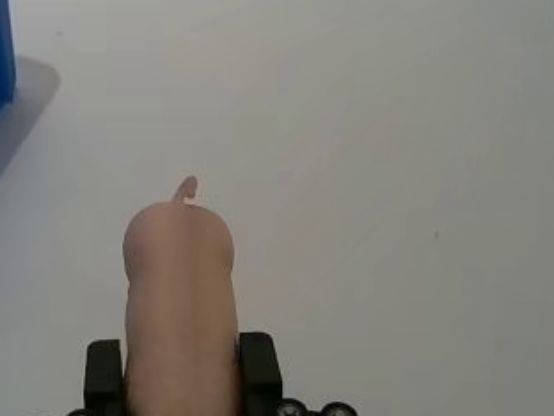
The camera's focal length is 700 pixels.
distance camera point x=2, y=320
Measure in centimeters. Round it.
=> roughly 21 centimeters
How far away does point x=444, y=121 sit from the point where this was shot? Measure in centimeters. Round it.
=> roughly 31 centimeters
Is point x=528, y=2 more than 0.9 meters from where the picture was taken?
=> nope
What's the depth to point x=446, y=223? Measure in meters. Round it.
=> roughly 0.27 meters
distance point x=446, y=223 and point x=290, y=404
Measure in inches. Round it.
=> roughly 5 inches
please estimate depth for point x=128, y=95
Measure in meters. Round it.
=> roughly 0.29 meters
